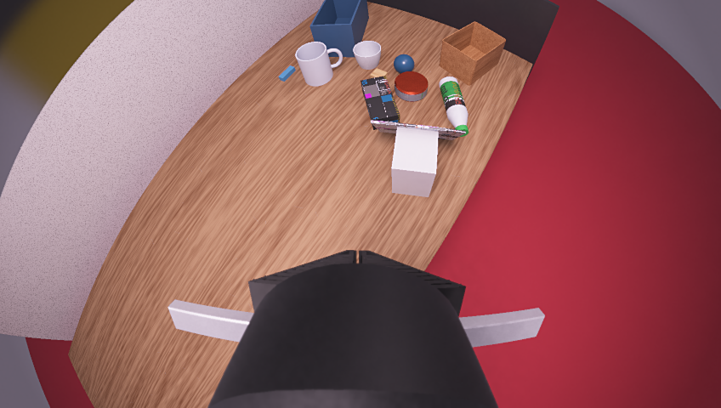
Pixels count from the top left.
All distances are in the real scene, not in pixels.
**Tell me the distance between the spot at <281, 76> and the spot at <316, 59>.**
approximately 6.2 inches

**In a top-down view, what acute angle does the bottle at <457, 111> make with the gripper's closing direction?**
approximately 87°

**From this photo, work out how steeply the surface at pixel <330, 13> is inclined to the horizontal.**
approximately 90°

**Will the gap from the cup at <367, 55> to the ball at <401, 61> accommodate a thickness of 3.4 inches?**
no

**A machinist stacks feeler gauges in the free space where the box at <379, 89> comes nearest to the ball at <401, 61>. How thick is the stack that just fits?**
approximately 1.8 inches

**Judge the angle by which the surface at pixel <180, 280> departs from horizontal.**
approximately 0°

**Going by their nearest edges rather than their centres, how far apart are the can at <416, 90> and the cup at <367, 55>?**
approximately 3.2 inches

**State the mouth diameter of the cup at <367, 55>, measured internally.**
approximately 2.8 inches

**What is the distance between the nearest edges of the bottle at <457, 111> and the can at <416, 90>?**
approximately 1.1 inches

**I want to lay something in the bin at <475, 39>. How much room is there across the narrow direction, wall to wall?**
approximately 4.2 inches

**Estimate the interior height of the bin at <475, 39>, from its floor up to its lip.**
approximately 3.6 inches

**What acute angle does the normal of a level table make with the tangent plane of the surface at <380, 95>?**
approximately 90°

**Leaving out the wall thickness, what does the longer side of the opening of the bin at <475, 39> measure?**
approximately 6.3 inches

